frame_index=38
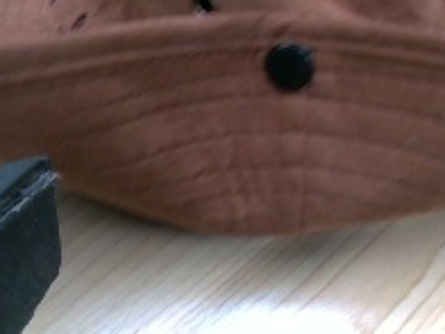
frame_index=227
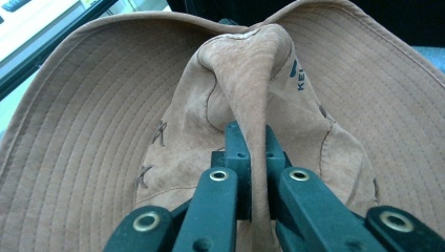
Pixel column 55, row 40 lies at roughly 86.5 centimeters from the camera.
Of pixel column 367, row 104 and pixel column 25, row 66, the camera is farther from pixel column 25, row 66.
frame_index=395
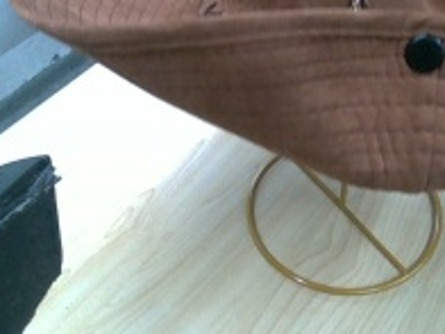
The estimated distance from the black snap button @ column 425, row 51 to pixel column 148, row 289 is 29.3 centimeters.
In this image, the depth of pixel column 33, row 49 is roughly 160.5 centimeters.
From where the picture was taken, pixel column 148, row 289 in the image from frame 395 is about 38.9 centimeters away.
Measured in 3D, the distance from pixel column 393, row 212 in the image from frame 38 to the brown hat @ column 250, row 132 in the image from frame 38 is 4.4 centimeters.
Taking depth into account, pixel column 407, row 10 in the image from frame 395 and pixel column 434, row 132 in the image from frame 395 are 4.2 centimeters apart.
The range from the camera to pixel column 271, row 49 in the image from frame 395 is 14.2 centimeters.
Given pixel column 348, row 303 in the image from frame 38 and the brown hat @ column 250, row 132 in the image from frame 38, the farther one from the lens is pixel column 348, row 303 in the image from frame 38.
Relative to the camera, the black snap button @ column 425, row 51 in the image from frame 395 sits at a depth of 15.8 centimeters.
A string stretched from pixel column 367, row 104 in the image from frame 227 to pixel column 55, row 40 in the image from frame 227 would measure 106.4 centimeters.
